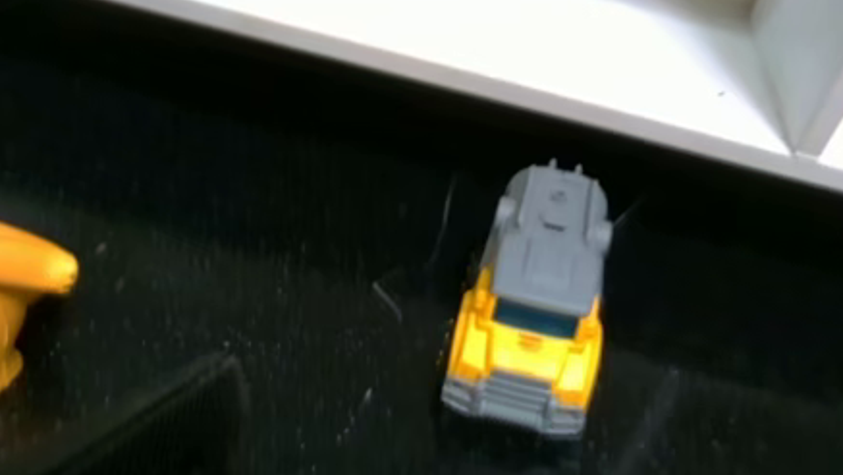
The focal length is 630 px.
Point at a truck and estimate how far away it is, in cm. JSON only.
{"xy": [527, 336], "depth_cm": 23.8}
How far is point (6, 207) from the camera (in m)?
0.296
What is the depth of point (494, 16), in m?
0.348
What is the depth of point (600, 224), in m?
0.266
